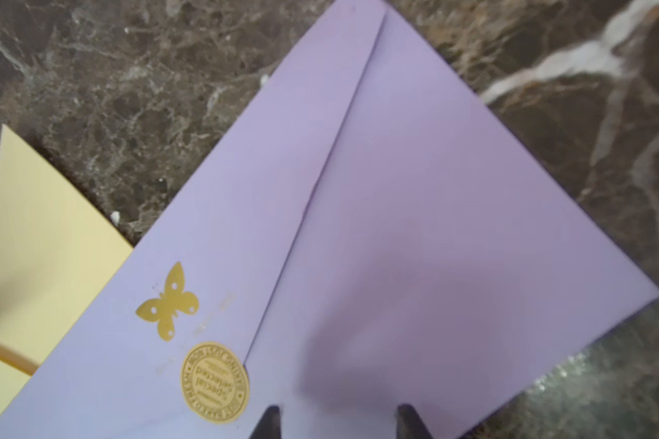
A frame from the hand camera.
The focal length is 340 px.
- Fingertips: closer than 10 cm to the purple envelope at (379,220)? Return a boolean.
- true
- What is the forward (approach-axis) distance from the jaw tips to the round gold seal at (216,381), in centimeters? Round it. Tell me briefly.
- About 2 cm along the axis.
- Is the round gold seal at (216,381) leftward or rightward of the gripper? Tell me briefly.
- Left, no doubt.
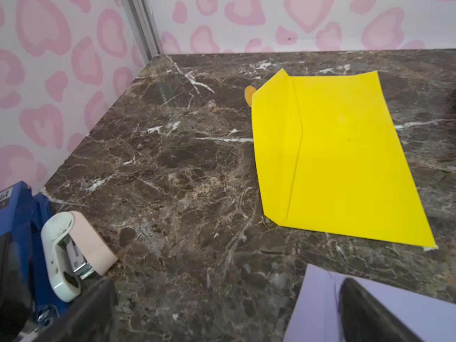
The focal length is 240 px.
- Fingertips: closer than 26 cm to the purple envelope at (443,331)? Return a boolean.
- true
- What is the forward (approach-axis) distance from the jaw tips to the yellow envelope at (334,158), in centimeters? Round it. Tell me briefly.
- About 14 cm along the axis.
- Is the blue stapler leftward or rightward of the gripper? Tell me briefly.
- Left, no doubt.
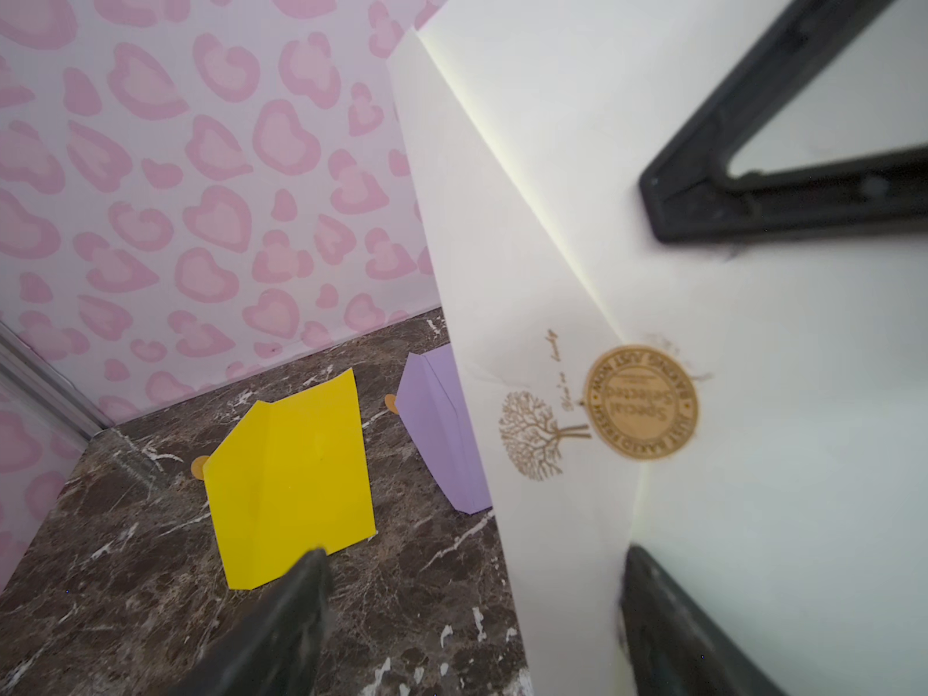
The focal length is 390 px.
- Fingertips: closer than 4.2 cm to the round gold seal? Return a boolean.
- false
